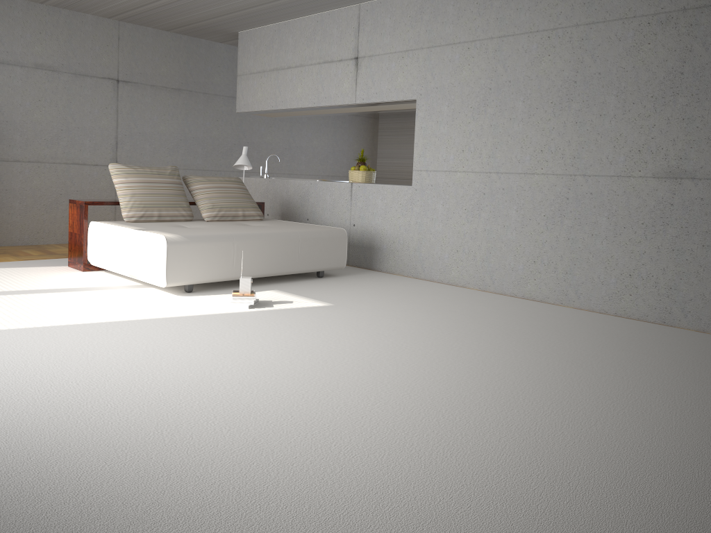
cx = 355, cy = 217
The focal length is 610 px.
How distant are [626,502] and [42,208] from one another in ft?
26.2

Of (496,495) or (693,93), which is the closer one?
(496,495)

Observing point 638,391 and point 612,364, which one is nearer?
point 638,391

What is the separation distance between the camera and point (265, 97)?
8.62 meters

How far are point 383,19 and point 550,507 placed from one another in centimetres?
596

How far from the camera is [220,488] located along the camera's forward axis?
2086 mm

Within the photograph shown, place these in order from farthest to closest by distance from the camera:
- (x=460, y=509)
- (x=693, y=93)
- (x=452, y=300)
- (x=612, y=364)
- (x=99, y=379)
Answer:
1. (x=452, y=300)
2. (x=693, y=93)
3. (x=612, y=364)
4. (x=99, y=379)
5. (x=460, y=509)

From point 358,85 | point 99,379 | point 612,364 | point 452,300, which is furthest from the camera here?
point 358,85

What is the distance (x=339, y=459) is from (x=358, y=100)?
552cm

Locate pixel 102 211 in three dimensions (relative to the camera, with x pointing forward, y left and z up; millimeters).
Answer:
(8725, 3598, 87)

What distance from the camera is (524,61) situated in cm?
580

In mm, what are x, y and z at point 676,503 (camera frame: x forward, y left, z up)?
(2121, -1110, -989)

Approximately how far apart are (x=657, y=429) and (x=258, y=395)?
1847 millimetres

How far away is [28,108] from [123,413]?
6.57 m

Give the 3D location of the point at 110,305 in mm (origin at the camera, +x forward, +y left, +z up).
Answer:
(4760, 1903, -685)

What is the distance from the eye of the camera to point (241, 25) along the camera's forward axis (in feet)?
28.3

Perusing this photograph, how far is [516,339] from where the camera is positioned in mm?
4270

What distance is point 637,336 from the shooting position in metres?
4.53

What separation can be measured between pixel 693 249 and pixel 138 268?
4605mm

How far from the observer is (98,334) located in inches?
155

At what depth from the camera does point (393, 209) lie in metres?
6.98

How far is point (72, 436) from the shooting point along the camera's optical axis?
244 centimetres

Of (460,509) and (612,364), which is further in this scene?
(612,364)
